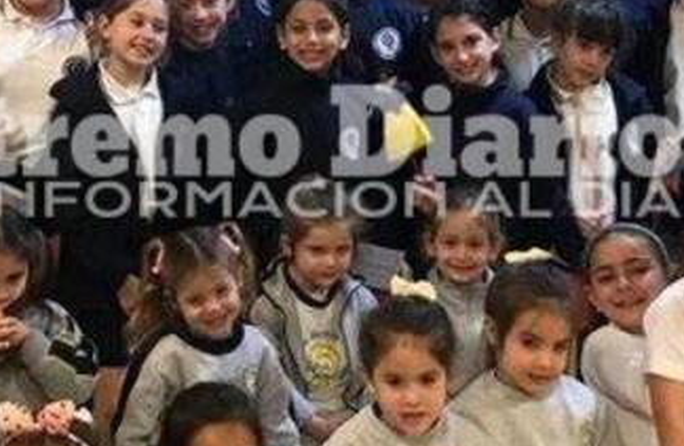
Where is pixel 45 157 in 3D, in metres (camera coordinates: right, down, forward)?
(-0.58, -0.13, 3.01)

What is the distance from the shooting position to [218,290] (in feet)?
8.93

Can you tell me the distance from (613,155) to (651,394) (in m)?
0.87

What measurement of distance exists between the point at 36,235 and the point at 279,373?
496mm

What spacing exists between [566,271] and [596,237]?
89 mm

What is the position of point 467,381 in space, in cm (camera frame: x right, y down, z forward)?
(23, 29, 290)

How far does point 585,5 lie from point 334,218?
79 centimetres

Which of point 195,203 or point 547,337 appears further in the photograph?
point 195,203

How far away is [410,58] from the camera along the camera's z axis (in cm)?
357

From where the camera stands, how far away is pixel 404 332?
8.15 ft

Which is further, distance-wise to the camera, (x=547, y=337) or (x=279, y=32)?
(x=279, y=32)

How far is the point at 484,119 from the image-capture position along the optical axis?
3378 mm

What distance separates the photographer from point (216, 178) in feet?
10.4

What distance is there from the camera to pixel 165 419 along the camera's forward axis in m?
2.39

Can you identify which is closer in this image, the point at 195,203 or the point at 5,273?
the point at 5,273

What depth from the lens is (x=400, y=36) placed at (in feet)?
11.8

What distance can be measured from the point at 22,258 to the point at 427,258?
940mm

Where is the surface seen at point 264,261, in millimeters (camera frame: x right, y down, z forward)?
(-160, 78, 3235)

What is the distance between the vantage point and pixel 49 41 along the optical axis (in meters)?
3.09

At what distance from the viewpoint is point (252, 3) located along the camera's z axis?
12.1 feet

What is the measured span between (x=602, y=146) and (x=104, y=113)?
112 centimetres
